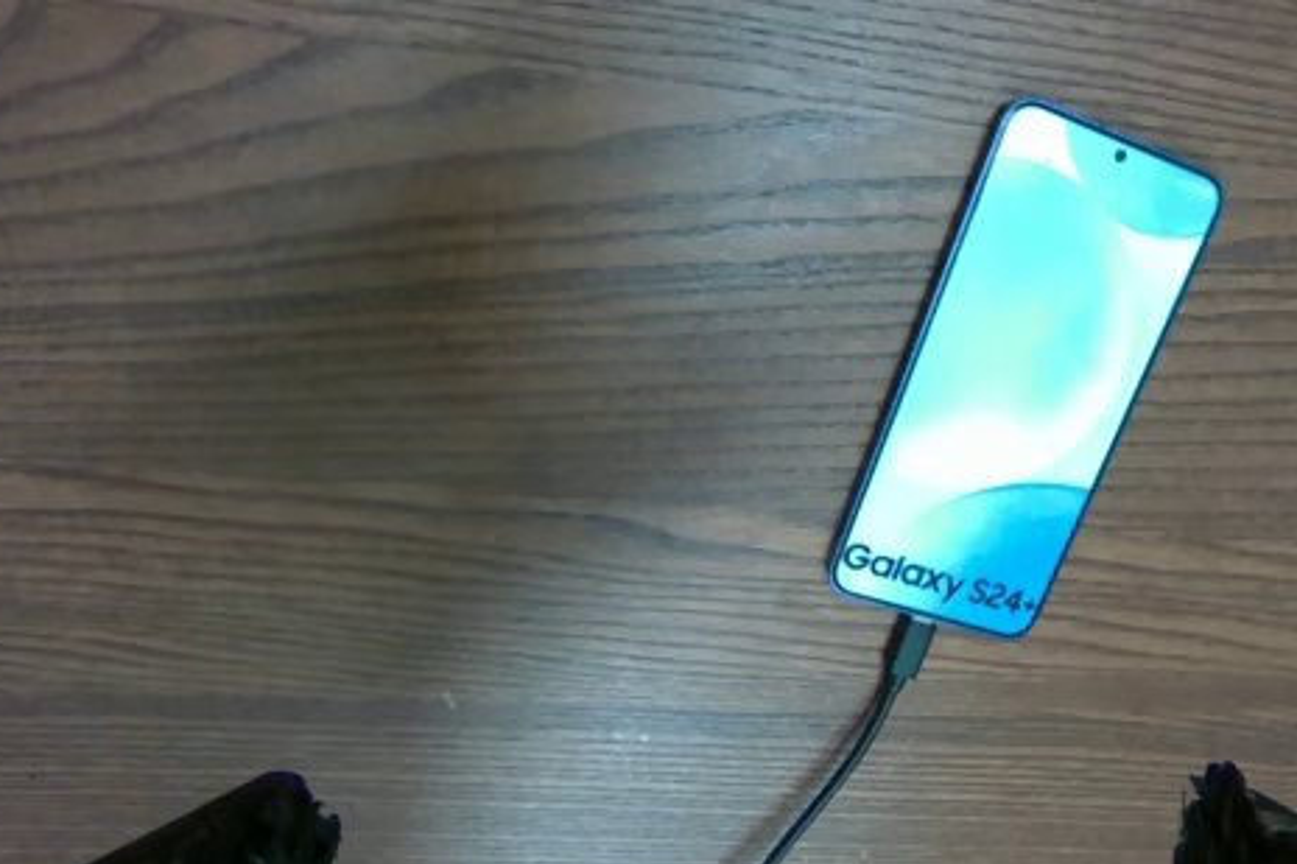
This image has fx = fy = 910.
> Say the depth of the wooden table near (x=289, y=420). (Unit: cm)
Approximately 26.6 centimeters.
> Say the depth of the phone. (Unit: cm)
Approximately 28.6 centimeters.
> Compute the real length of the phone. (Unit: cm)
About 16.1 centimeters.
